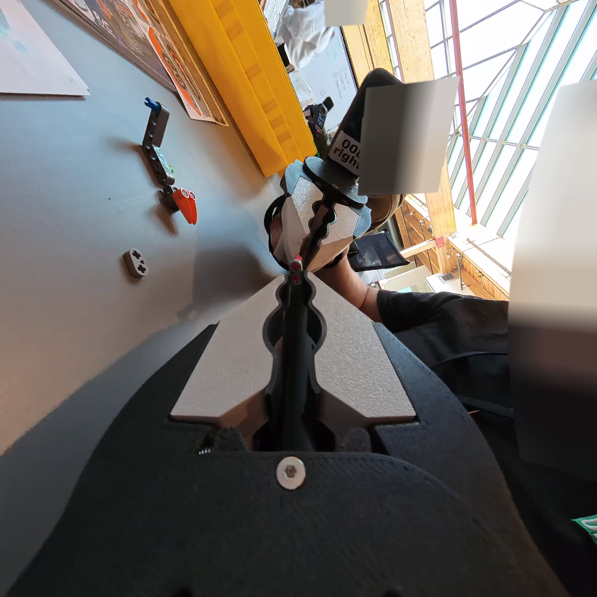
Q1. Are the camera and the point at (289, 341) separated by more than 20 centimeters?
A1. no

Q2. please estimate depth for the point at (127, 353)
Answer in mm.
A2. It's 114 millimeters away.

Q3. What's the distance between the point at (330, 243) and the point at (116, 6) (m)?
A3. Around 0.269 meters.

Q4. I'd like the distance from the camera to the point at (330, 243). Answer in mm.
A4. I'd say 181 millimeters.

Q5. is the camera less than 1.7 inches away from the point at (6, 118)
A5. no

